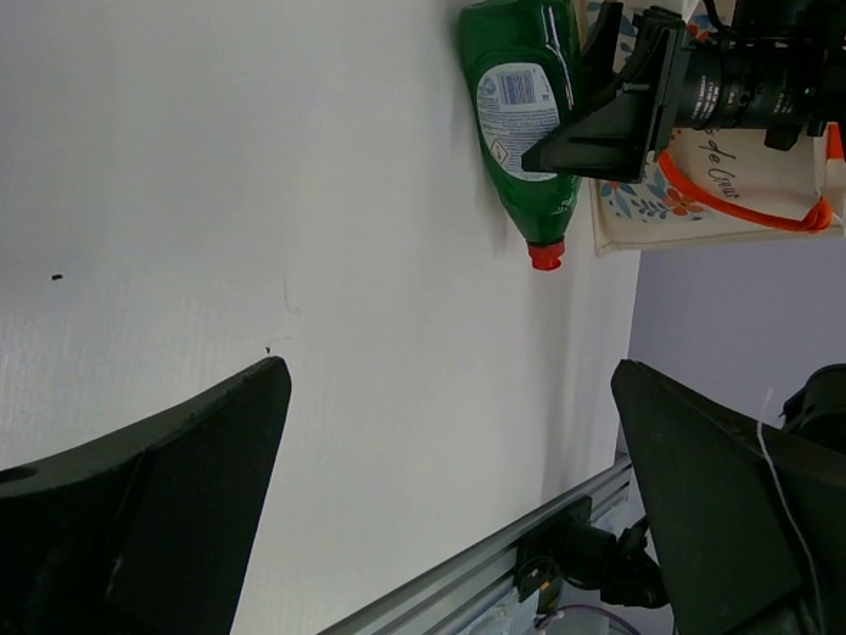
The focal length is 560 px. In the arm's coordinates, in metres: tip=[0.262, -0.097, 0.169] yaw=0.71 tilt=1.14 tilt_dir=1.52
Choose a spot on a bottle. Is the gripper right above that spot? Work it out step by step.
Bottle: pixel (524, 104)
Spot straight below the gripper: (142, 306)
Error right in the image ≈ 0.234 m
Error up in the image ≈ 0.116 m
Image right, in the arm's axes = (cos(yaw), sin(yaw)) = (cos(0.71), sin(0.71)) = (0.758, 0.652)
Image up, in the arm's axes = (-sin(yaw), cos(yaw)) = (-0.652, 0.758)
Move = error right * image right + error up * image up = 0.234 * (0.758, 0.652) + 0.116 * (-0.652, 0.758) = (0.102, 0.240) m
New position = tip + move = (0.262, -0.097) + (0.102, 0.240) = (0.364, 0.143) m
Length of the move = sqrt(0.102^2 + 0.240^2) = 0.261 m
Lined up (within 0.02 m)? 0.261 >= 0.02, so no
